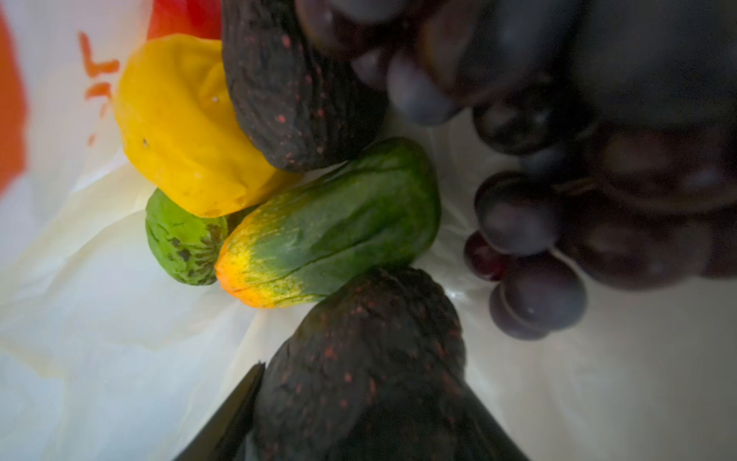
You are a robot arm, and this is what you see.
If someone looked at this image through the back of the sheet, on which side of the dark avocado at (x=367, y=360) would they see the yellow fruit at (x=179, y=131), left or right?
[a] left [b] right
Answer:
b
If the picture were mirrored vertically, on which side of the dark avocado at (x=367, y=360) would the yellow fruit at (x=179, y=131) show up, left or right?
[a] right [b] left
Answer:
b
